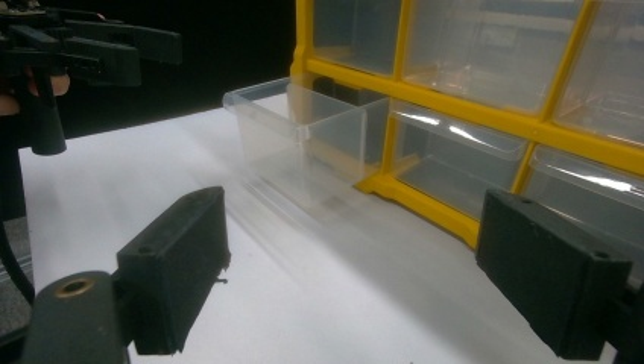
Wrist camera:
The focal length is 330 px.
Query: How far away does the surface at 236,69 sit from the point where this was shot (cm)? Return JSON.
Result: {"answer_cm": 72.1}
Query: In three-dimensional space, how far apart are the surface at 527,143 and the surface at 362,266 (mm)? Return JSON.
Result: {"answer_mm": 149}
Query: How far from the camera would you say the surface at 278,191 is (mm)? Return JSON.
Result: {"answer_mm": 350}
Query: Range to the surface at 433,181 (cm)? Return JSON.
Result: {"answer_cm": 29.9}
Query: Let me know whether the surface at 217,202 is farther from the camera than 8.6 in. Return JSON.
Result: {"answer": false}
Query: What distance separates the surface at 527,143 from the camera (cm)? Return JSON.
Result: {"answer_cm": 22.0}
